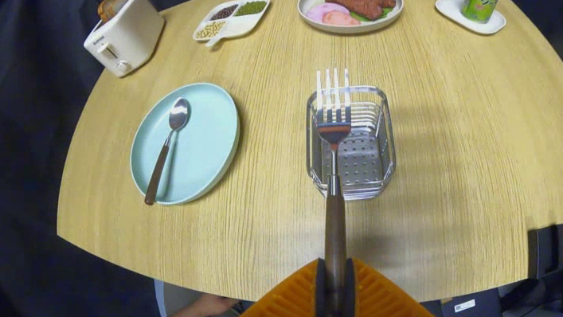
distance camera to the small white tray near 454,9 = 360mm.
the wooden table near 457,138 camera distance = 284mm.
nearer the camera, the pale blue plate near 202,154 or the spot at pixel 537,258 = The spot at pixel 537,258.
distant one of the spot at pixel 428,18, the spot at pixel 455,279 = The spot at pixel 428,18.
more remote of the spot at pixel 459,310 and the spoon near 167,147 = The spot at pixel 459,310.
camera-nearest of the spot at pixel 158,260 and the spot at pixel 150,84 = The spot at pixel 158,260.
